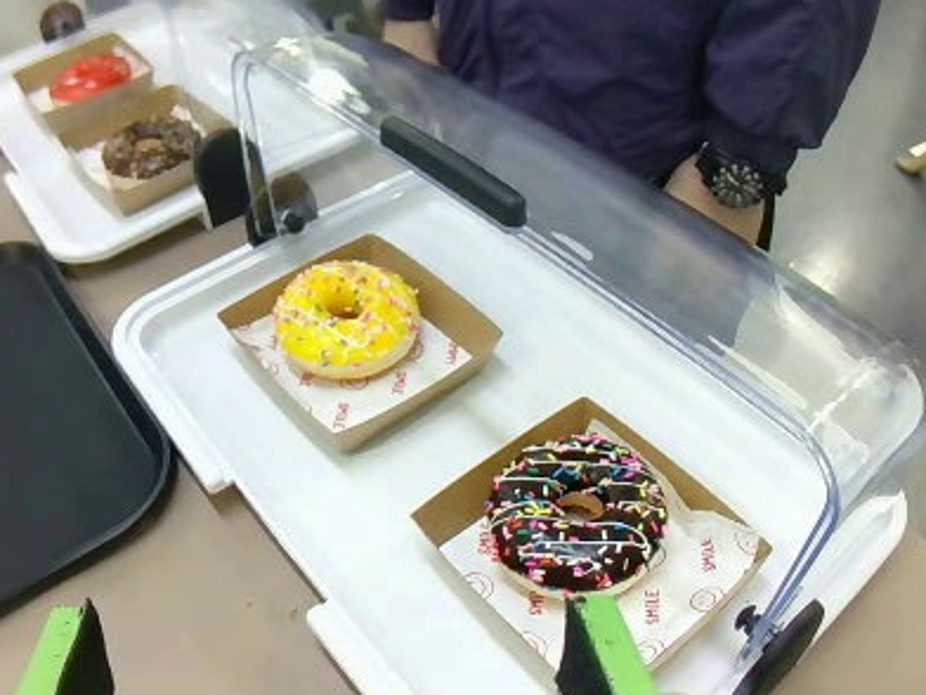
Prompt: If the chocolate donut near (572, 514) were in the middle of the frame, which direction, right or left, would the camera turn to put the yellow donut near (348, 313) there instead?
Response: left

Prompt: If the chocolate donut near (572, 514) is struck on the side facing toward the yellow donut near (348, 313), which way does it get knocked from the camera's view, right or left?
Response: right

